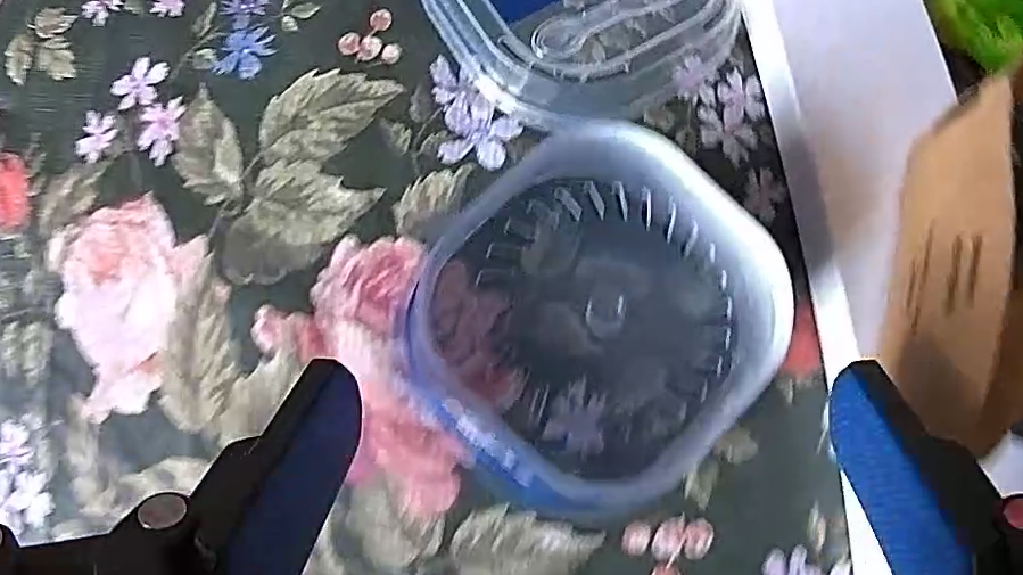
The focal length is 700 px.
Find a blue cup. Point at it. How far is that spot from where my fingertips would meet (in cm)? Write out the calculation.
Where the fingertips would meet: at (591, 368), depth ≈ 13.1 cm
Blue cup: at (599, 330), depth ≈ 14.7 cm
Forward = object depth - fingertip depth = 14.7 - 13.1 = 1.6 cm
Right of the fingertips ≈ 0.2 cm
Down from the fingertips ≈ -0.4 cm
Straight-line distance = √(forward² + right² + down²) = √(1.6² + 0.2² + (-0.4)²) = 1.7 cm
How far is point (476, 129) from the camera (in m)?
0.157
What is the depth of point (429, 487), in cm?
13.1
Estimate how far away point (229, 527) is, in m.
0.064
